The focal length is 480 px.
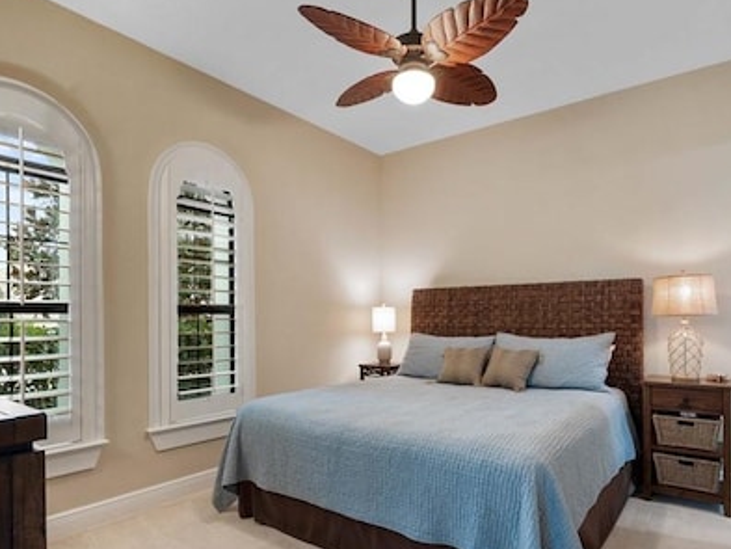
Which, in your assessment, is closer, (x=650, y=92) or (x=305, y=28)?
(x=305, y=28)

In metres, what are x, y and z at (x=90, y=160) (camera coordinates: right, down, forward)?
(-1.59, -0.64, 2.95)

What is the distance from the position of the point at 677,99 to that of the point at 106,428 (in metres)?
4.43

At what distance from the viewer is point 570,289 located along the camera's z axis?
377cm

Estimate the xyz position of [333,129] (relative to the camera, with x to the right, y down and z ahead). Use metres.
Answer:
(-0.28, -1.32, 4.62)

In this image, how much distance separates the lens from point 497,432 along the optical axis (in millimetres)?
2071

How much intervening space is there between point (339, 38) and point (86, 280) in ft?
6.37

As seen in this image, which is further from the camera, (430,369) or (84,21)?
(430,369)

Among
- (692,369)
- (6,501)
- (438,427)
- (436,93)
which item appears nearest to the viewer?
(6,501)

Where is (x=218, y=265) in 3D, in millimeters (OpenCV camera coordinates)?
(-1068, -52, 3616)

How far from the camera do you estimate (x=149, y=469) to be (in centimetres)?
307

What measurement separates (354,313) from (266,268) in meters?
1.16

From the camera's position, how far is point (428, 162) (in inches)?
192

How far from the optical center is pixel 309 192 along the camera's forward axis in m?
4.42

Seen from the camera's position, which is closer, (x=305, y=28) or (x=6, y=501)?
(x=6, y=501)

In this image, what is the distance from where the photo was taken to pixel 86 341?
2840 mm

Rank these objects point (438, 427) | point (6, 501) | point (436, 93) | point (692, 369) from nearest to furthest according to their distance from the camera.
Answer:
1. point (6, 501)
2. point (438, 427)
3. point (436, 93)
4. point (692, 369)

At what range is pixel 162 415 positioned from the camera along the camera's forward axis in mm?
3168

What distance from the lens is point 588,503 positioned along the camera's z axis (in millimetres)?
2058

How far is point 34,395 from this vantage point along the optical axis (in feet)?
8.58

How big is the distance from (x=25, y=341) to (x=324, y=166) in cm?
279

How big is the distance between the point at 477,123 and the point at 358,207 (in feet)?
4.53

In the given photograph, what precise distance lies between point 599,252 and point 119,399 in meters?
3.56
